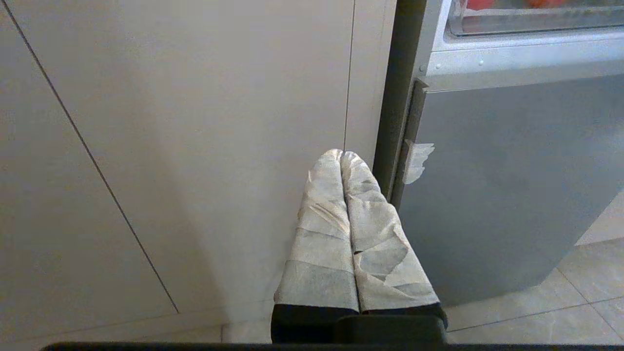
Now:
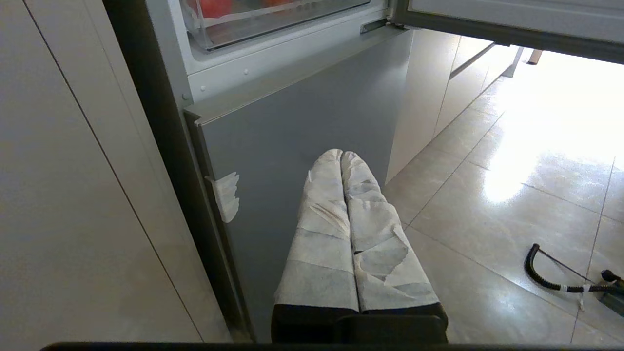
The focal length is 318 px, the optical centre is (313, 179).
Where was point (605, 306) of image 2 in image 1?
out of view
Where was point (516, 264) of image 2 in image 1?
out of view
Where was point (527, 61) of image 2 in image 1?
out of view
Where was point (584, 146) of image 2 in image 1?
out of view
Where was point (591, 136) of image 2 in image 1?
out of view
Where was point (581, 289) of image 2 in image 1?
out of view
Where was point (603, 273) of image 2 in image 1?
out of view
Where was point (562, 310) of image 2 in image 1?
out of view
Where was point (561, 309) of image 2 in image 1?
out of view
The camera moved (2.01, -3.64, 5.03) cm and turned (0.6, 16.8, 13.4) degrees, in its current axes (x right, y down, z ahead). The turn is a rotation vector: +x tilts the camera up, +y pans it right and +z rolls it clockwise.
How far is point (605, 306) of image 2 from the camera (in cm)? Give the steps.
Match in image 1: out of view, so can't triangulate
Estimated depth ~ 107.1 cm
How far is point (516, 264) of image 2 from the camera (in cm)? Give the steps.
Match in image 1: out of view, so can't triangulate
Estimated depth ~ 120.3 cm
